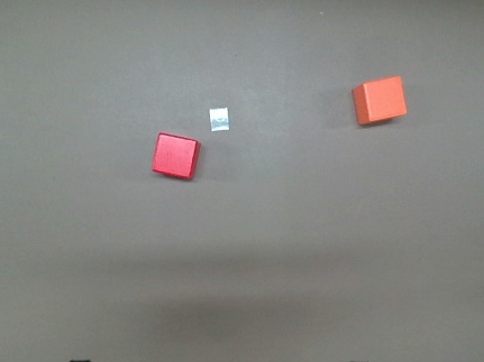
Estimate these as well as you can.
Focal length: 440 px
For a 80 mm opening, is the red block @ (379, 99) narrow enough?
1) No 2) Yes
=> 2) Yes
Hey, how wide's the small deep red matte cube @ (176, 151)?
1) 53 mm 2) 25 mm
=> 1) 53 mm
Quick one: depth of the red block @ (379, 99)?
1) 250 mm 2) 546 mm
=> 2) 546 mm
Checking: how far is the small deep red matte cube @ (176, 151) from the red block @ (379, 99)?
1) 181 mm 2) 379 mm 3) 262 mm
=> 3) 262 mm
